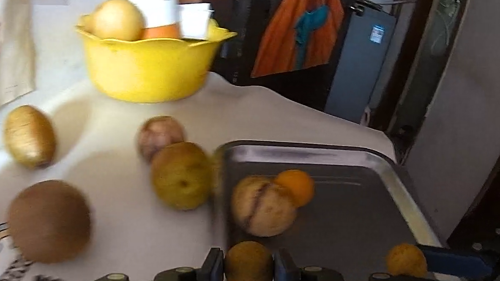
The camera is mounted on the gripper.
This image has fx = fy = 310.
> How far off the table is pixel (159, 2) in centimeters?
13.2
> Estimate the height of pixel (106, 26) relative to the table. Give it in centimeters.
10.9
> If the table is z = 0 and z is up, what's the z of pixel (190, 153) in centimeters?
4.9
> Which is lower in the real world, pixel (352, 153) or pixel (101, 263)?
pixel (101, 263)
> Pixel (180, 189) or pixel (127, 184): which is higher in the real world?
pixel (180, 189)
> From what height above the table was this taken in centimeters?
17.5
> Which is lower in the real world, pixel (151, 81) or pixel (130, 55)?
pixel (151, 81)
